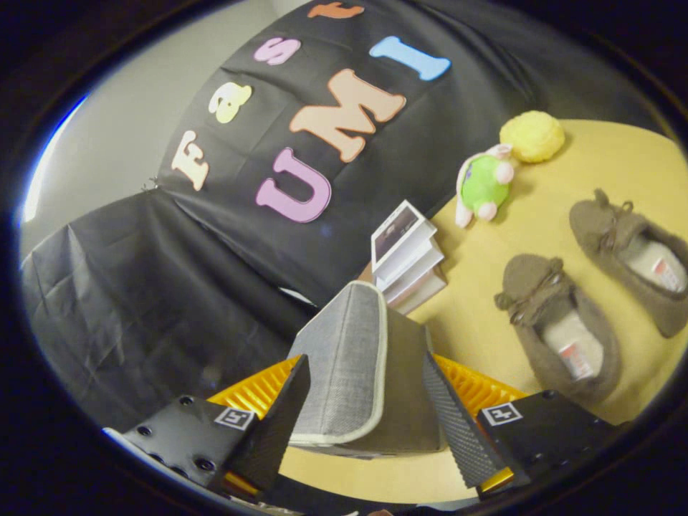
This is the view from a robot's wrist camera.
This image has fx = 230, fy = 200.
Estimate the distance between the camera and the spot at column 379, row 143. 29.7 inches
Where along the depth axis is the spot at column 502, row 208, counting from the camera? 16.5 inches
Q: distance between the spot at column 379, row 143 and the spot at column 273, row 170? 17.7 inches
